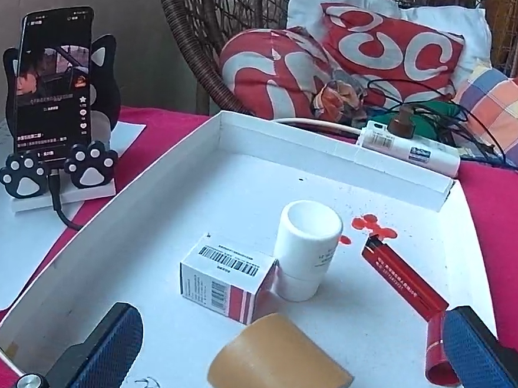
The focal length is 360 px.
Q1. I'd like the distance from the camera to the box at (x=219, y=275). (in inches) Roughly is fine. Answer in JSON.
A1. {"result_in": 8}

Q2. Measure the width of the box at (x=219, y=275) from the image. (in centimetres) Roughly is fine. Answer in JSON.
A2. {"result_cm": 5}

